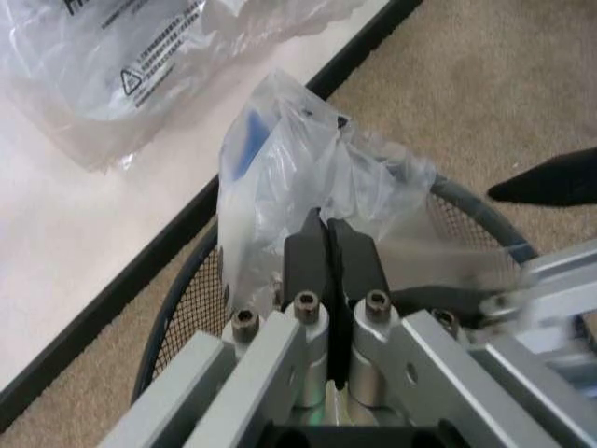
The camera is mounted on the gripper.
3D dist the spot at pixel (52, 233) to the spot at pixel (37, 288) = 7 centimeters.
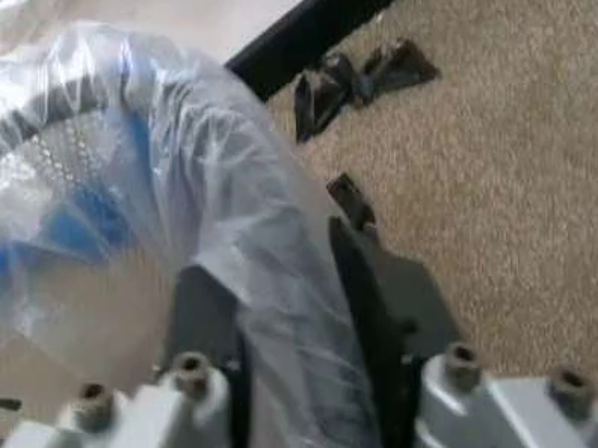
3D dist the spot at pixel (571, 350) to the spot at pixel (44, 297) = 29 centimeters.
